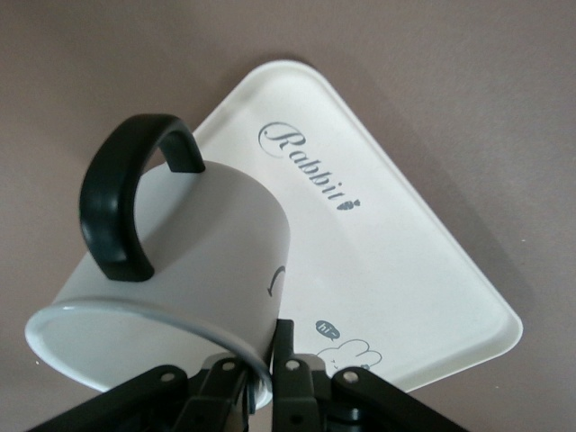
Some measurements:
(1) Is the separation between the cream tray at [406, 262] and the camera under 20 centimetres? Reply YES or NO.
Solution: NO
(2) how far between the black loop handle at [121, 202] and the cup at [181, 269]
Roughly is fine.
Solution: approximately 0.03 metres
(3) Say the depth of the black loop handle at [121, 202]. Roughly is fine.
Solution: approximately 0.10 metres
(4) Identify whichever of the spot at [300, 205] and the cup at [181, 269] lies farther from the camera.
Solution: the spot at [300, 205]
